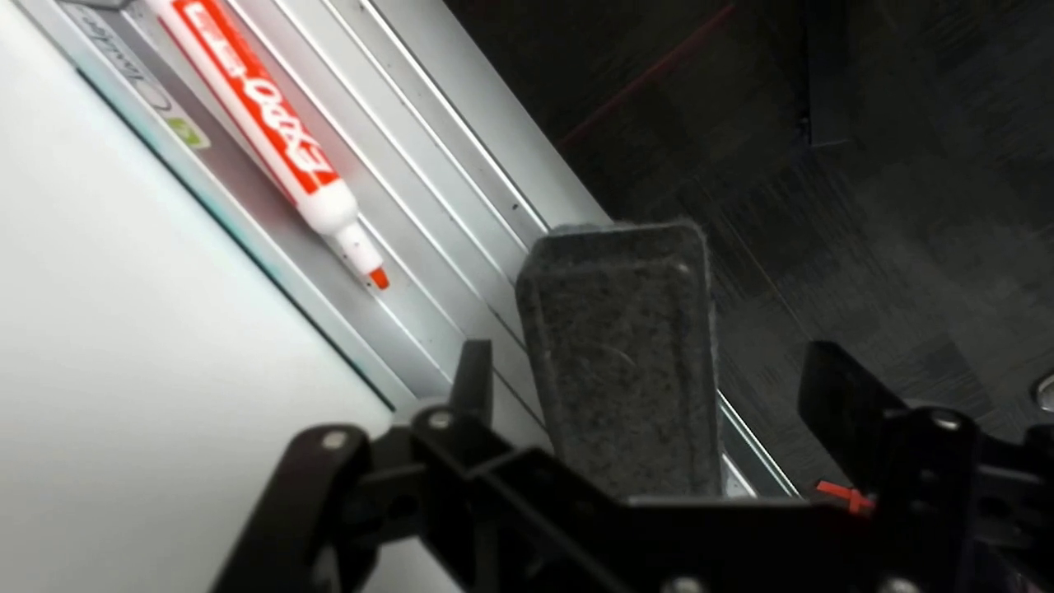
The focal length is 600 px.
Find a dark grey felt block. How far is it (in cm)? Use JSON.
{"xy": [617, 355], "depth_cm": 17.0}
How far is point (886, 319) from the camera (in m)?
1.311
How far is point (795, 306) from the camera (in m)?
1.320
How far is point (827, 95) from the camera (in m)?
1.153
